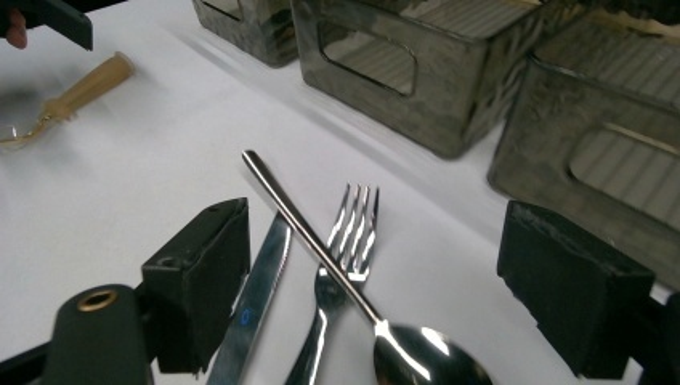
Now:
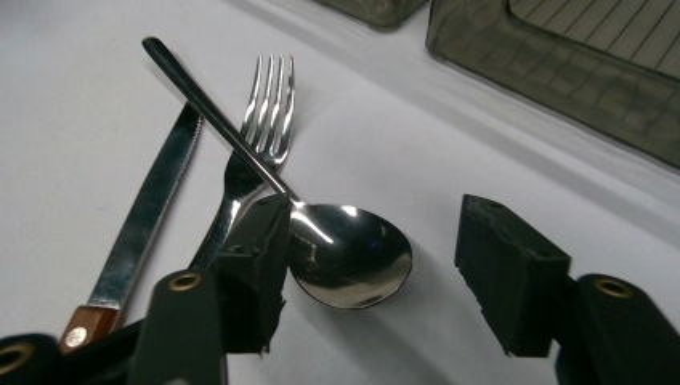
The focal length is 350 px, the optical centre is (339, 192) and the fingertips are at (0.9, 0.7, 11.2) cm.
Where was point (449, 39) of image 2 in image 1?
[508, 175]
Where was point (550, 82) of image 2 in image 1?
[601, 225]
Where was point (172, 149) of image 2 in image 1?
[267, 256]
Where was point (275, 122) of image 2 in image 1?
[358, 243]
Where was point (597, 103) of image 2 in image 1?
[648, 251]
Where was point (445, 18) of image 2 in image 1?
[505, 158]
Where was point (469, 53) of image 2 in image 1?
[525, 189]
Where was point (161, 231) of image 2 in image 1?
[260, 338]
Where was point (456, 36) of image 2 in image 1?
[514, 172]
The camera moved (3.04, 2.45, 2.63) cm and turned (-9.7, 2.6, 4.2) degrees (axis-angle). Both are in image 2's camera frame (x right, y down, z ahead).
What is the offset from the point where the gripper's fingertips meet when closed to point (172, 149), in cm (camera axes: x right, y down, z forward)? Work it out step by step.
Match in image 1: (267, 256)
Lens distortion: small
Corrected for the turn = (267, 256) rotated by (9.7, -2.6, -4.2) degrees = (254, 202)
Parallax in x = 254 - 172 = 82 px
Pixels from centre = 254 - 339 = -85 px
Depth = (focal length * move right - pixels from centre * move ahead) / parallax = (350 * 3.04 - (-85) * 2.63) / 82 = (1064 - (-223.55)) / 82 = 1287.55 / 82 = 15.7 cm
Right of the camera = (x - centre x) * depth / focal length = (172 - 339) * 15.7 / 350 = -7.5 cm
Down from the camera = (y - centre y) * depth / focal length = (149 - 192) * 15.7 / 350 = -1.9 cm
From the fingertips = (right, down, depth) - fingertips = (-7.5, -1.9, 15.7) - (0.9, 0.7, 11.2) = (-8.4, -2.6, 4.5) cm
Between the fingers? no
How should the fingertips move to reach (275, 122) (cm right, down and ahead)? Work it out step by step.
Match in image 1: (358, 243)
Lens distortion: small
Corrected for the turn = (358, 243) rotated by (9.7, -2.6, -4.2) degrees = (343, 182)
Parallax in x = 343 - 275 = 68 px
Pixels from centre = 343 - 339 = 4 px
Depth = (focal length * move right - pixels from centre * move ahead) / parallax = (350 * 3.04 - 4 * 2.63) / 68 = (1064 - 10.52) / 68 = 1053.48 / 68 = 15.5 cm
Right of the camera = (x - centre x) * depth / focal length = (275 - 339) * 15.5 / 350 = -2.8 cm
Down from the camera = (y - centre y) * depth / focal length = (122 - 192) * 15.5 / 350 = -3.1 cm
From the fingertips = (right, down, depth) - fingertips = (-2.8, -3.1, 15.5) - (0.9, 0.7, 11.2) = (-3.7, -3.8, 4.3) cm
Between the fingers? no
